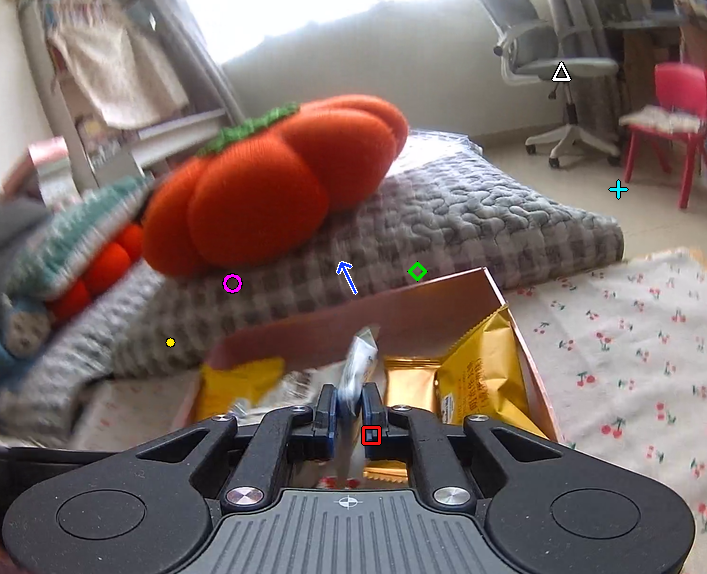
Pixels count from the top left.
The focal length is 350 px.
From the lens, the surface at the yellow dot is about 353 mm away.
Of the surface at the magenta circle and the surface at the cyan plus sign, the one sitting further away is the surface at the cyan plus sign.
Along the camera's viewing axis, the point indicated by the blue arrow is 330 mm out.
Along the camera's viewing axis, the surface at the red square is 89 mm out.
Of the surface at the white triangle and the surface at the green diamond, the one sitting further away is the surface at the white triangle.
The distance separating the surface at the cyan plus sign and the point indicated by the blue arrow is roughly 1271 mm.
